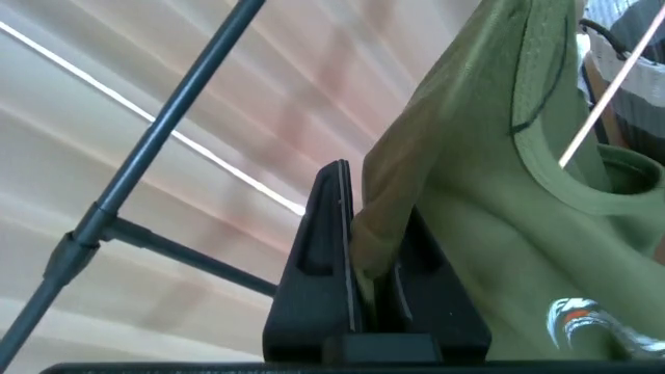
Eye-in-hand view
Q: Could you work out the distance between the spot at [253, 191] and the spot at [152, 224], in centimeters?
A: 20.4 cm
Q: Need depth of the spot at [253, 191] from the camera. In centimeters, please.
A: 72.2 cm
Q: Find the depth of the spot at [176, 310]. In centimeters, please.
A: 71.5 cm
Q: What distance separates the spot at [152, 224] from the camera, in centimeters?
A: 63.3 cm
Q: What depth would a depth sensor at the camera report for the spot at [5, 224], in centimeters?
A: 52.3 cm
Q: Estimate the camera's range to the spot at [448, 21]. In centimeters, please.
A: 84.2 cm
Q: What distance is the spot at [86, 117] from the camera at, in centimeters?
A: 53.3 cm
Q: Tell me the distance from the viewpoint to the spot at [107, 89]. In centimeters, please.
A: 53.3 cm
